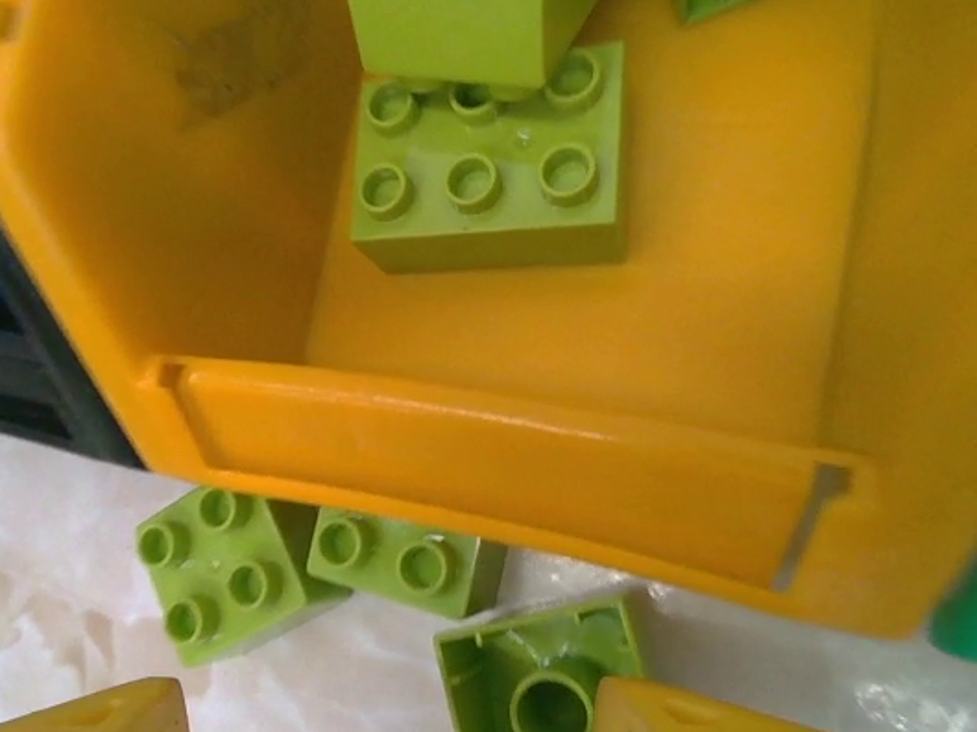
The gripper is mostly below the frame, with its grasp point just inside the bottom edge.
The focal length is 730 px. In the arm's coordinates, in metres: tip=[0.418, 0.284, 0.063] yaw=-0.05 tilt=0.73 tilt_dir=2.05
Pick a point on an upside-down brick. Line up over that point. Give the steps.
Upside-down brick: pixel (534, 719)
Spot straight below the gripper: (459, 682)
Offset right in the image: about 0.011 m
Offset up in the image: about -0.005 m
Image right, in the arm's axes = (cos(yaw), sin(yaw)) = (cos(-0.05), sin(-0.05)) = (0.999, -0.050)
Image up, in the arm's axes = (-sin(yaw), cos(yaw)) = (0.050, 0.999)
Move = offset right * image right + offset up * image up = 0.011 * (0.999, -0.050) + (-0.005) * (0.050, 0.999) = (0.011, -0.006) m
Goal = tip + move = (0.418, 0.284) + (0.011, -0.006) = (0.429, 0.278) m
Length of the move = sqrt(0.011^2 + (-0.006)^2) = 0.013 m
Lined up before moving (within 0.02 m)? 0.013 < 0.02, so yes
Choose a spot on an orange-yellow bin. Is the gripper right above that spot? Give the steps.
Orange-yellow bin: pixel (497, 474)
Spot straight below the gripper: (459, 682)
Offset right in the image: about 0.012 m
Offset up in the image: about 0.032 m
Image right, in the arm's axes = (cos(yaw), sin(yaw)) = (cos(-0.05), sin(-0.05)) = (0.999, -0.050)
Image up, in the arm's axes = (-sin(yaw), cos(yaw)) = (0.050, 0.999)
Move = offset right * image right + offset up * image up = 0.012 * (0.999, -0.050) + 0.032 * (0.050, 0.999) = (0.014, 0.031) m
Goal = tip + move = (0.418, 0.284) + (0.014, 0.031) = (0.432, 0.315) m
Length of the move = sqrt(0.014^2 + 0.031^2) = 0.034 m
Lined up (within 0.02 m)? 0.034 >= 0.02, so no
